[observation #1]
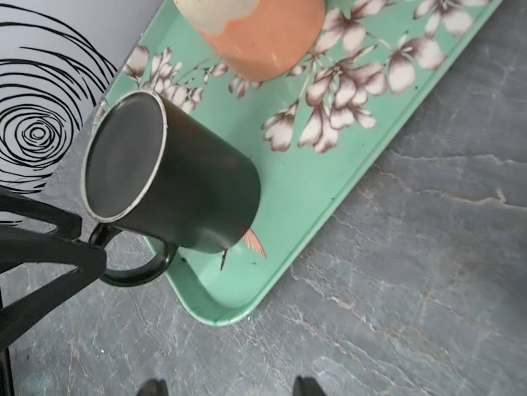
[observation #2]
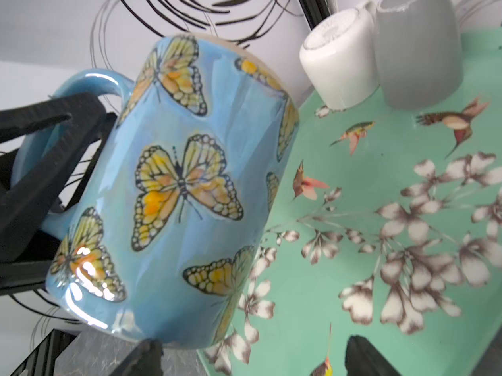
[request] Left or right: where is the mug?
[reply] left
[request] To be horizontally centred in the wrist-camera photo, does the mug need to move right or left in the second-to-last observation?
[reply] right
